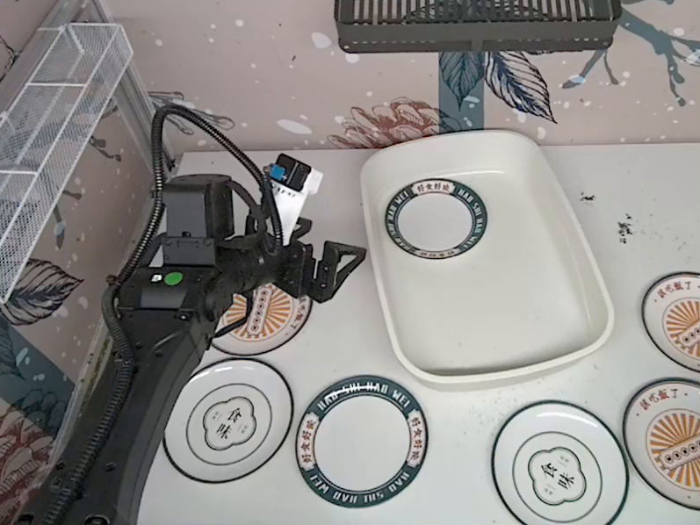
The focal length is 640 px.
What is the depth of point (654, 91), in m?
1.169
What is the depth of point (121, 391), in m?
0.478
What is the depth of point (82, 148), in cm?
81.8
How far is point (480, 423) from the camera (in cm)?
89.8
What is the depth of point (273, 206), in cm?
66.0
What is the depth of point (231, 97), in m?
1.172
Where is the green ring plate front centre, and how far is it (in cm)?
(362, 442), 88.2 cm
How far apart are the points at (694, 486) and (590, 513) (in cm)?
14.6
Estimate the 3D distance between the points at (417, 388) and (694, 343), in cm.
42.7
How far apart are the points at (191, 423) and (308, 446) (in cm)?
17.4
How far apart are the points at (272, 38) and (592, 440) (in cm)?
80.8
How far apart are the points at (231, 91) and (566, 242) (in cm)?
65.6
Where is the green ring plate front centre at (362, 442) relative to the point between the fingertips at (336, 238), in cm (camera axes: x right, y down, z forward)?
2.1, 28.5, 9.0
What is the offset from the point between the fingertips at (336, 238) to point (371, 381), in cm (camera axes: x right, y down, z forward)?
2.9, 21.4, 13.8
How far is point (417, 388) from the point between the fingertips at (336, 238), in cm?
27.3
